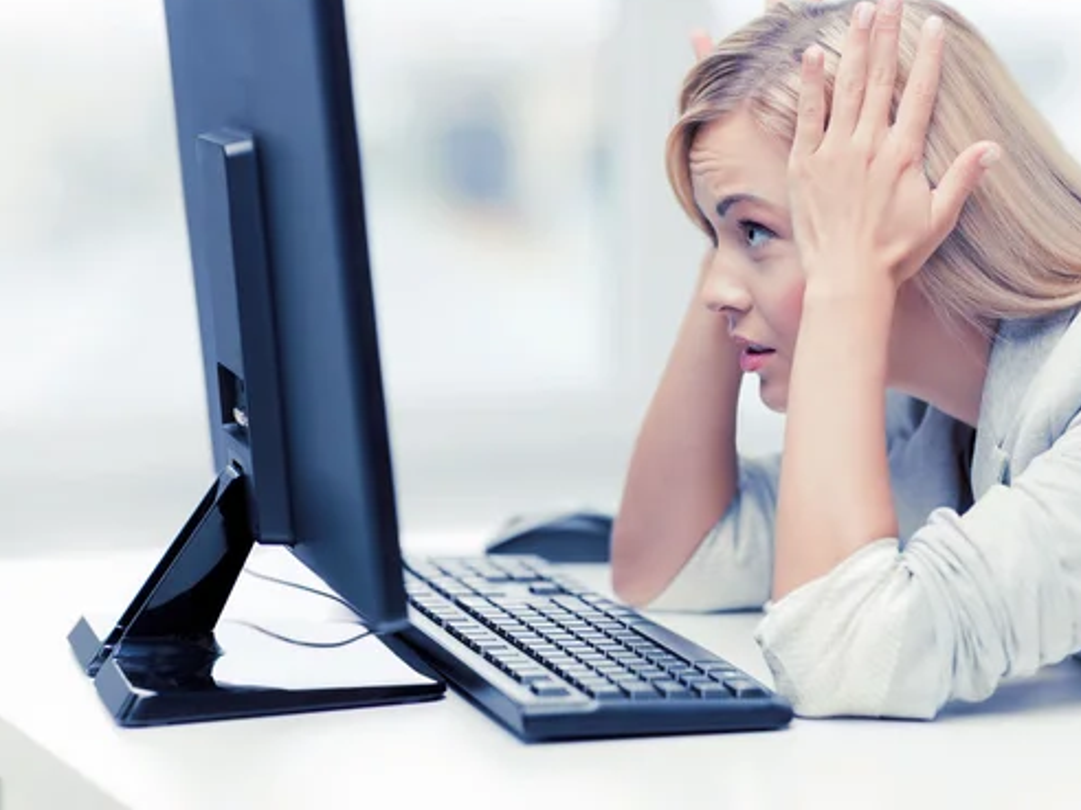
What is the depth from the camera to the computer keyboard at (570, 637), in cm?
175.0
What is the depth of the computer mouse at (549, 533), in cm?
229.8
